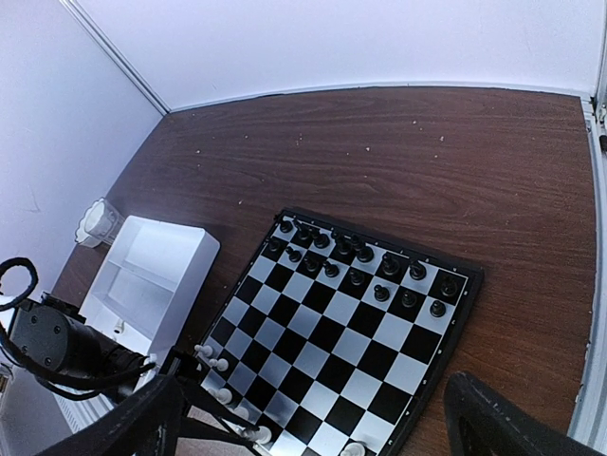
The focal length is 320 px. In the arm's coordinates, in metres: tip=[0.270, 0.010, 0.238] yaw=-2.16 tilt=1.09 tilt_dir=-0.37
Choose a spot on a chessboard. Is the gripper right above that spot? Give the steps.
Chessboard: pixel (329, 342)
Spot straight below the gripper: (404, 414)
Error right in the image ~ -0.071 m
Error up in the image ~ 0.083 m
Image right, in the arm's axes = (cos(yaw), sin(yaw)) = (cos(-2.16), sin(-2.16)) = (-0.556, -0.831)
Image up, in the arm's axes = (-sin(yaw), cos(yaw)) = (0.831, -0.556)
Move = error right * image right + error up * image up = -0.071 * (-0.556, -0.831) + 0.083 * (0.831, -0.556) = (0.108, 0.013) m
Goal = tip + move = (0.270, 0.010) + (0.108, 0.013) = (0.378, 0.023) m
Length of the move = sqrt(0.108**2 + 0.013**2) = 0.109 m
Lined up (within 0.02 m)? 0.109 >= 0.02, so no
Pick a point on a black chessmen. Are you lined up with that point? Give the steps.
Black chessmen: pixel (415, 268)
Spot straight below the gripper: (404, 414)
Error right in the image ~ 0.030 m
Error up in the image ~ 0.142 m
Image right, in the arm's axes = (cos(yaw), sin(yaw)) = (cos(-2.16), sin(-2.16)) = (-0.556, -0.831)
Image up, in the arm's axes = (-sin(yaw), cos(yaw)) = (0.831, -0.556)
Move = error right * image right + error up * image up = 0.030 * (-0.556, -0.831) + 0.142 * (0.831, -0.556) = (0.101, -0.104) m
Goal = tip + move = (0.270, 0.010) + (0.101, -0.104) = (0.371, -0.094) m
Length of the move = sqrt(0.101**2 + (-0.104)**2) = 0.145 m
Lined up (within 0.02 m)? 0.145 >= 0.02, so no
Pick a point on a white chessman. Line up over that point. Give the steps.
White chessman: pixel (220, 365)
Spot straight below the gripper: (404, 414)
Error right in the image ~ -0.208 m
Error up in the image ~ 0.065 m
Image right, in the arm's axes = (cos(yaw), sin(yaw)) = (cos(-2.16), sin(-2.16)) = (-0.556, -0.831)
Image up, in the arm's axes = (-sin(yaw), cos(yaw)) = (0.831, -0.556)
Move = error right * image right + error up * image up = -0.208 * (-0.556, -0.831) + 0.065 * (0.831, -0.556) = (0.170, 0.137) m
Goal = tip + move = (0.270, 0.010) + (0.170, 0.137) = (0.440, 0.147) m
Length of the move = sqrt(0.170**2 + 0.137**2) = 0.218 m
Lined up to begin with (within 0.02 m)? 0.218 >= 0.02, so no
